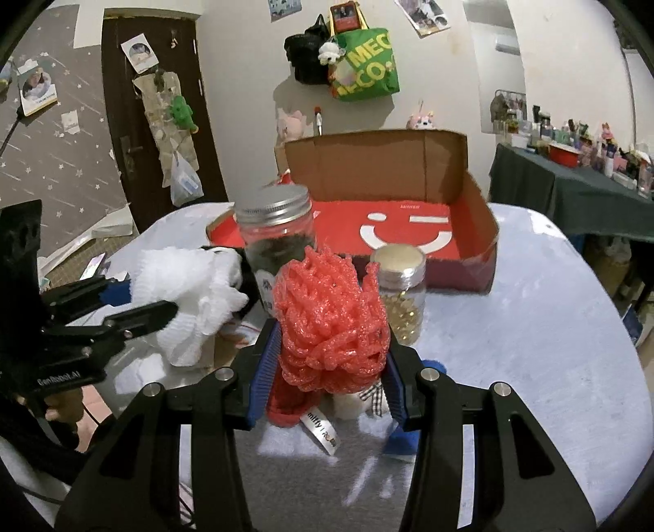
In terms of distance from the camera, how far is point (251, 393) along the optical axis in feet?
0.228

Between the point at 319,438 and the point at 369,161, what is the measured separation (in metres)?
0.440

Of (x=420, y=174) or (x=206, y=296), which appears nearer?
(x=206, y=296)

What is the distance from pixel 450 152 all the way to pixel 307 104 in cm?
118.7

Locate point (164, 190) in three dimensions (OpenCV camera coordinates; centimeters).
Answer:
(-95.7, -41.9, 124.8)

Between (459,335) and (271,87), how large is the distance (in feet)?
5.301

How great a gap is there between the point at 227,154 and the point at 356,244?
1.666m

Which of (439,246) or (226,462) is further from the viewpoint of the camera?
(439,246)

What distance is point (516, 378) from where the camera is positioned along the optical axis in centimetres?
13.7

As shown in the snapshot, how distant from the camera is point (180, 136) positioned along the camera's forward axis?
124.4cm

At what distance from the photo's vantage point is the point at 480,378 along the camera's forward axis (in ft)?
0.489

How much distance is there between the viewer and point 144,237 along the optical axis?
54.2 centimetres

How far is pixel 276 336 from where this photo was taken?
10.0 cm

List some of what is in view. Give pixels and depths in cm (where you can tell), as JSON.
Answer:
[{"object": "pale cloth", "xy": [531, 327], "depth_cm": 17.0}, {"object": "metal lid", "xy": [274, 204], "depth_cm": 15.7}, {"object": "red foam net", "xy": [331, 323]}]

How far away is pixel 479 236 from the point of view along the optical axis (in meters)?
0.256

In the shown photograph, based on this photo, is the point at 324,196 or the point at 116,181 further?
the point at 116,181

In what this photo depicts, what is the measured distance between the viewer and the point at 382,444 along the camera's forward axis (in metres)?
0.127

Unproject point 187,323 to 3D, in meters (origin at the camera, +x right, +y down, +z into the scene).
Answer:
(-0.087, 0.039, 0.138)
